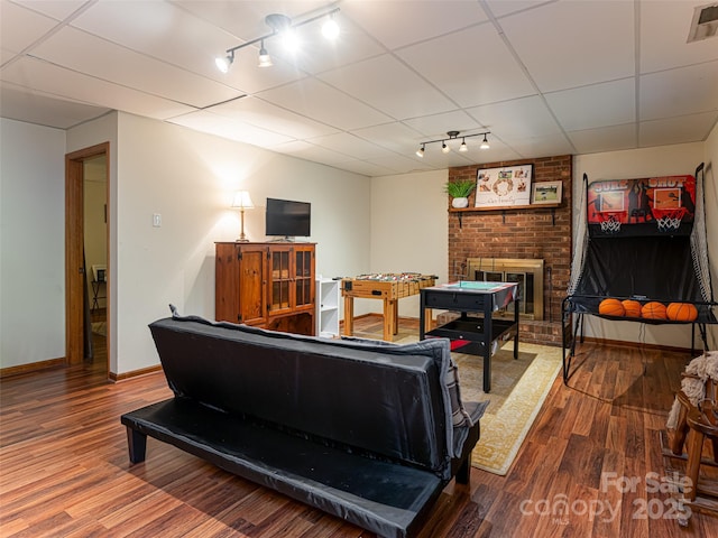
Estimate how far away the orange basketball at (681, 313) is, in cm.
327.9
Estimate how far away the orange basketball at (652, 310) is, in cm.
335.0
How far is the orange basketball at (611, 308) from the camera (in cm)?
349.4
